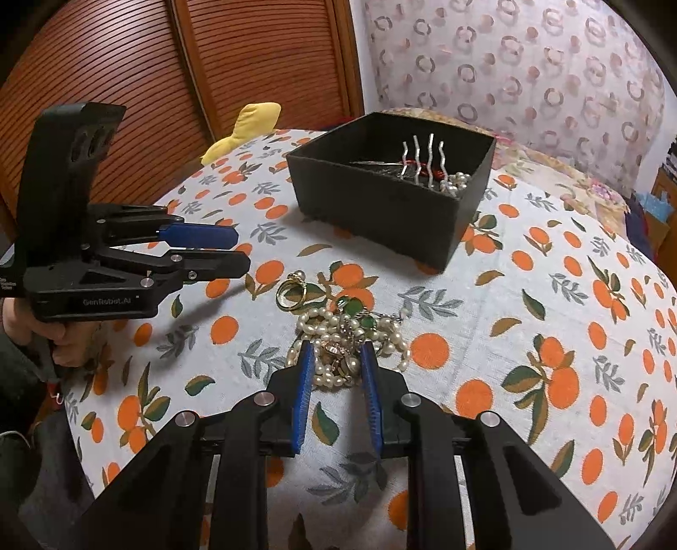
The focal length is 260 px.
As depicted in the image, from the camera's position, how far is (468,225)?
0.589 feet

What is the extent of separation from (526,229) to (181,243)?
275 mm

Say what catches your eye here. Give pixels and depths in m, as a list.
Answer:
- square black box (394, 220): 0.155 m

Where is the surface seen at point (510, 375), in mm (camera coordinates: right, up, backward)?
(93, -48, -111)

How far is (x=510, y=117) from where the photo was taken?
4.067 feet

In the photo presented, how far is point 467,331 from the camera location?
0.432 ft

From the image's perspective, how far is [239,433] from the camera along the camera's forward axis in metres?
0.060

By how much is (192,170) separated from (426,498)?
624 mm

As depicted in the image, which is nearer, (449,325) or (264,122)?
(449,325)

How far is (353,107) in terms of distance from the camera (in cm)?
112.6

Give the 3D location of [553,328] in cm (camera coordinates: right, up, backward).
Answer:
(13.5, -2.7, -11.9)

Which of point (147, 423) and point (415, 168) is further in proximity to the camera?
point (415, 168)

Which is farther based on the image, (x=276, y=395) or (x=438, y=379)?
(x=438, y=379)

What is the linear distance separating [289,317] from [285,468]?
0.087 meters

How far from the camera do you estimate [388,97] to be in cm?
174.1

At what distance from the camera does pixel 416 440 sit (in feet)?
0.199

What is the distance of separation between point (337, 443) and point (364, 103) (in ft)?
7.809

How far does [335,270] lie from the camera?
6.81 inches
